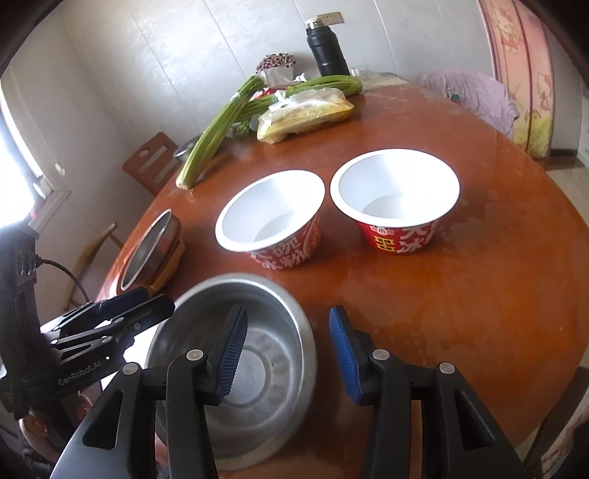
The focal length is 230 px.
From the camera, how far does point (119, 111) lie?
3.087 feet

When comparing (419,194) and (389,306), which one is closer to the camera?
(389,306)

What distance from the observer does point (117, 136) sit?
100.1 cm

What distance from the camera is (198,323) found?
0.180 m

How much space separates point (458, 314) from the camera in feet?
0.418

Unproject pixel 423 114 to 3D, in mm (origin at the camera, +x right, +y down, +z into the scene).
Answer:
(267, -277, 338)

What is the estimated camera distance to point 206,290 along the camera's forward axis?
17.5 cm

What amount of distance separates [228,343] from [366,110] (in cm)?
53.4

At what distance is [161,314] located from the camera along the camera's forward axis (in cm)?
14.8

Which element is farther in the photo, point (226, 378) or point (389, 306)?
point (389, 306)

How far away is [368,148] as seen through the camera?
310 mm

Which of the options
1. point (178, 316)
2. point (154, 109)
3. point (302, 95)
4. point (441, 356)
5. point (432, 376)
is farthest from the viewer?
point (154, 109)

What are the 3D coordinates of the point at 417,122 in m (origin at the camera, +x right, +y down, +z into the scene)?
(0.234, -0.238, 0.321)

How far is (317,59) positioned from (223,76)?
62.3 cm

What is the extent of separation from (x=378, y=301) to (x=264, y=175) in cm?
28.5

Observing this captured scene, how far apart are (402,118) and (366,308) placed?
0.394 m

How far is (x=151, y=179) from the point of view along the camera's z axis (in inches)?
39.60

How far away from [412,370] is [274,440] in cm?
7.3

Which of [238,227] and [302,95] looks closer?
[238,227]

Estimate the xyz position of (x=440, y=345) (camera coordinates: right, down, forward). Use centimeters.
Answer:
(10.3, 6.3, 12.1)

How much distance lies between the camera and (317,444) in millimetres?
109

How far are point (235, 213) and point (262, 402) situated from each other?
18.0cm

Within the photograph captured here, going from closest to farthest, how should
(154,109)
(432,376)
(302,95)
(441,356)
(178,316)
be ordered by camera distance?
(432,376) → (441,356) → (178,316) → (302,95) → (154,109)
